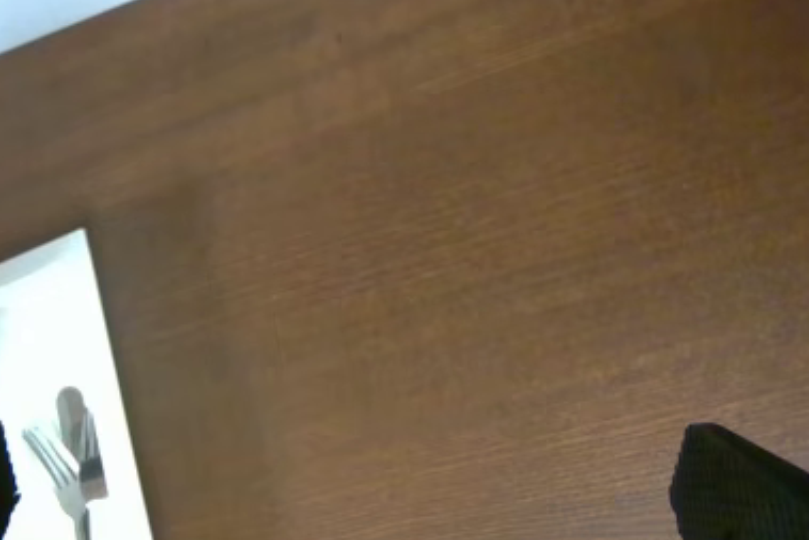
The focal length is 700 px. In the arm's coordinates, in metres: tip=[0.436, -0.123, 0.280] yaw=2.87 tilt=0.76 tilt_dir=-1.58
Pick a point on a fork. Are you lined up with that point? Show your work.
Fork: at (54, 459)
Spot straight below the gripper: (467, 430)
Gap right in the image: about -0.240 m
Gap up in the image: about -0.020 m
Image right, in the arm's axes = (cos(yaw), sin(yaw)) = (cos(2.87), sin(2.87)) = (-0.963, 0.268)
Image up, in the arm's axes = (-sin(yaw), cos(yaw)) = (-0.268, -0.963)
Move = gap right * image right + gap up * image up = -0.240 * (-0.963, 0.268) + (-0.020) * (-0.268, -0.963) = (0.236, -0.045) m
Target = tip + move = (0.436, -0.123) + (0.236, -0.045) = (0.672, -0.168) m
Distance to move = sqrt(0.236^2 + (-0.045)^2) = 0.240 m
Lined up (within 0.02 m)? 0.240 >= 0.02, so no
